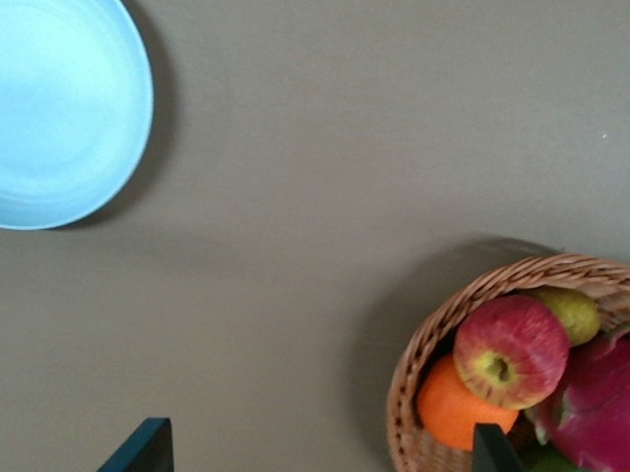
Would the red apple go between two walls 1 inch apart? Answer yes or no.
No
Say which is nearer to the lens: the blue plate or the red apple.
The red apple
